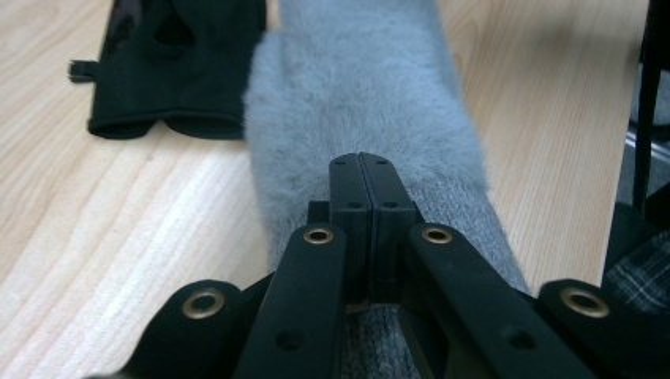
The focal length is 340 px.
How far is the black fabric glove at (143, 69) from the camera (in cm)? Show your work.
Real span ≈ 10.4 cm
Edges: (70, 69), (248, 69)
Span in pixels = 248 - 70 = 178 px
Depth = focal length * real span / span in pixels = 340 * 10.4 / 178 = 19.9 cm
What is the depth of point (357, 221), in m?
0.08
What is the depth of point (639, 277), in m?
0.24
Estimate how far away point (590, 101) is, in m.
0.23
